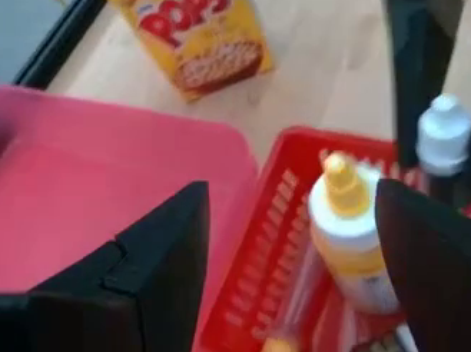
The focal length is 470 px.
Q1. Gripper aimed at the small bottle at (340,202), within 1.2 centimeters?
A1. Nope

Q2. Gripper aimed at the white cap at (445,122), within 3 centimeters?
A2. Nope

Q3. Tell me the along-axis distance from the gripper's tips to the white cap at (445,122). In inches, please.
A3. 1.2 inches

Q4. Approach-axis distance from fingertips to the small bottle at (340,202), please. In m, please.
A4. 0.032 meters

